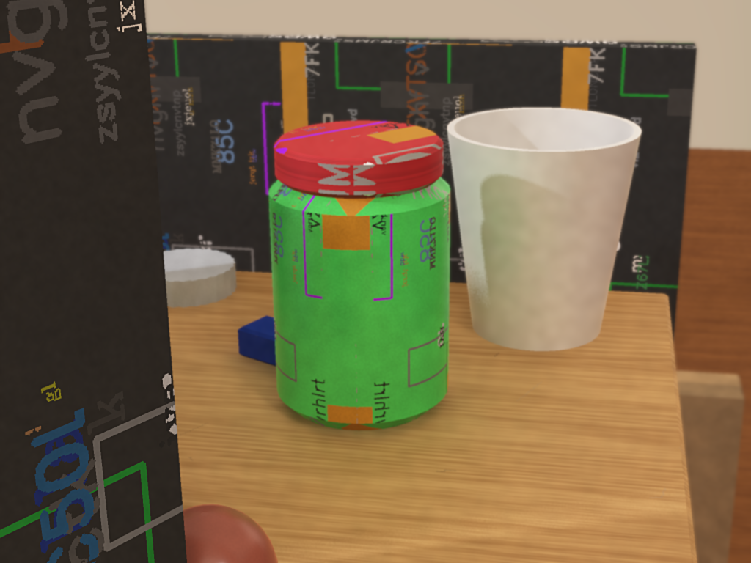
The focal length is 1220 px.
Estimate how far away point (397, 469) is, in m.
0.445
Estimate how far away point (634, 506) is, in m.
0.419
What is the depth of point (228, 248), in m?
0.733
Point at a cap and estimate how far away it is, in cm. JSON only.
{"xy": [198, 276], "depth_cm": 60.1}
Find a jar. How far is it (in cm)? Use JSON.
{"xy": [360, 273], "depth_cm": 44.6}
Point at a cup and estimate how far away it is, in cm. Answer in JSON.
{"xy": [540, 220], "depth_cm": 51.5}
